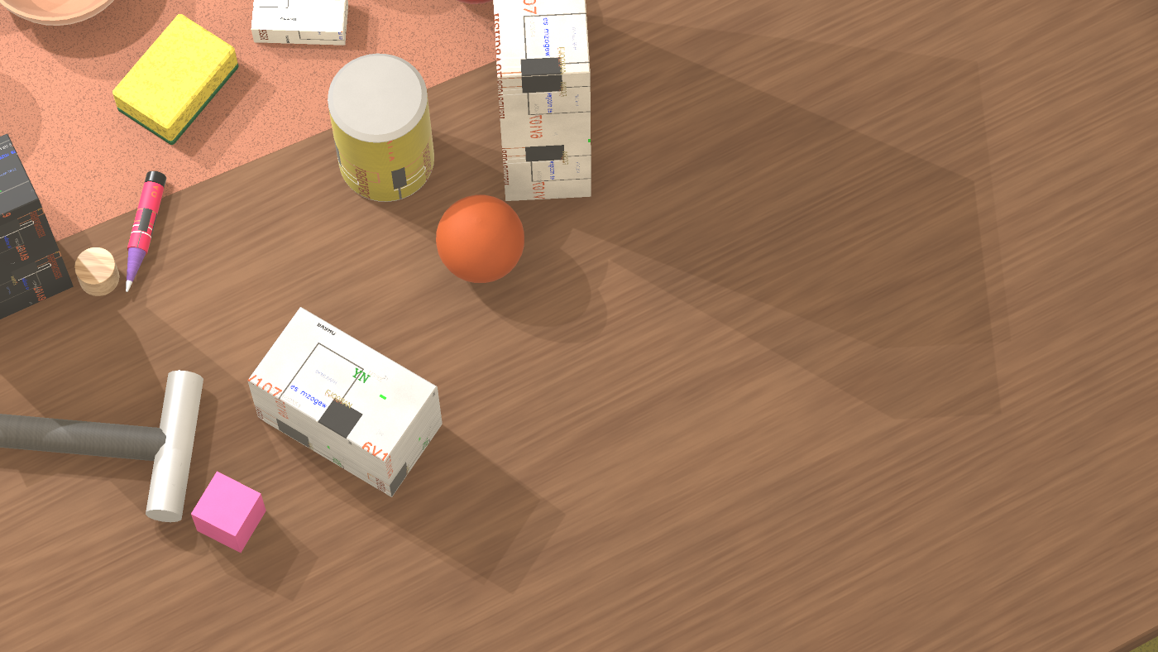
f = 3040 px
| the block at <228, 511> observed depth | 2.2 meters. |
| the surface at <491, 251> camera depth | 2.3 meters. |
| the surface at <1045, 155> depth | 2.3 meters. |
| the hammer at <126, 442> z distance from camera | 2.2 meters. |
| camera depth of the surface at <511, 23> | 2.2 meters. |
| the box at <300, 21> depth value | 2.4 meters. |
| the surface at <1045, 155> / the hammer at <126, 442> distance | 0.7 meters. |
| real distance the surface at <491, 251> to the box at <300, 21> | 0.3 meters. |
